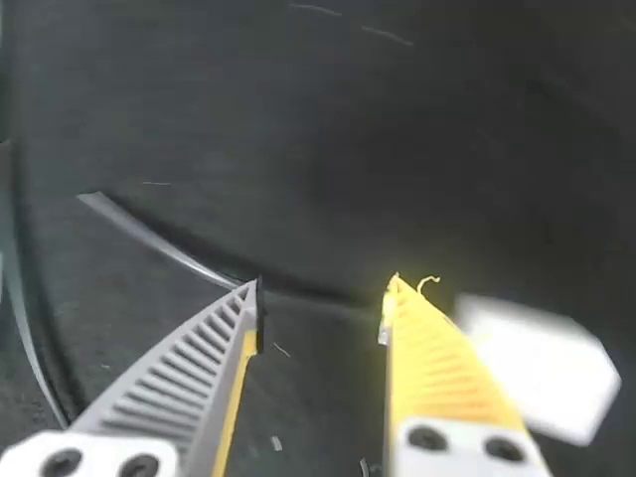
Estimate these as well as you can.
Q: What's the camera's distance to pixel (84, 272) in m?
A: 0.154
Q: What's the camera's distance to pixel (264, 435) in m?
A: 0.173
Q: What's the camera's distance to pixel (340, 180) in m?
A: 0.153
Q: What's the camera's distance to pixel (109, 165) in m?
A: 0.147
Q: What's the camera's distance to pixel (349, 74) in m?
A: 0.145
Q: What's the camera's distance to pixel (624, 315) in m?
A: 0.170
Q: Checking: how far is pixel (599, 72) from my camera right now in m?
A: 0.150
